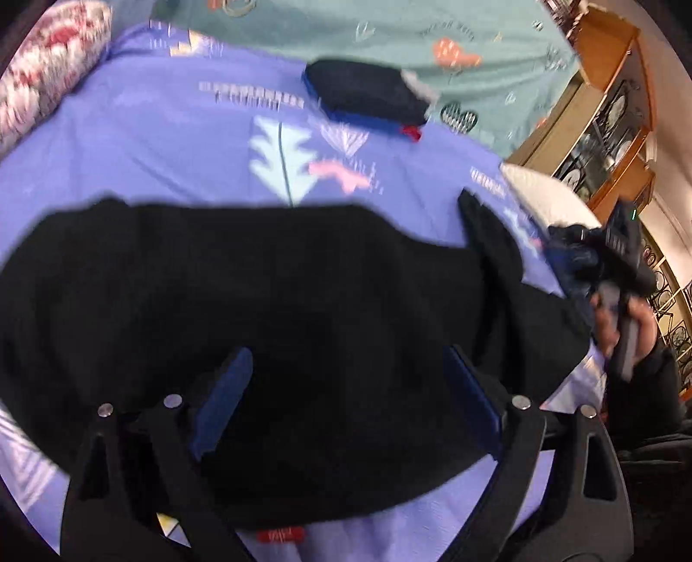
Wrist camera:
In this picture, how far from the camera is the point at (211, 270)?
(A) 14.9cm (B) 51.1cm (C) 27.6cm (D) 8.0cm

A

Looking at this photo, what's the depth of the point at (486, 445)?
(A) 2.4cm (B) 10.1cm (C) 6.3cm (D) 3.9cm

C

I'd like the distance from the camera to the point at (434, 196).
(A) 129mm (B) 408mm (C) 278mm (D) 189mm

B

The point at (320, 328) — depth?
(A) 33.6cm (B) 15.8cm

B

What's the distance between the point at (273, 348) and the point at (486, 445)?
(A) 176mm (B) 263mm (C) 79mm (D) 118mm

D

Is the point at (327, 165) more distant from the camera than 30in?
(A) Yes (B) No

B

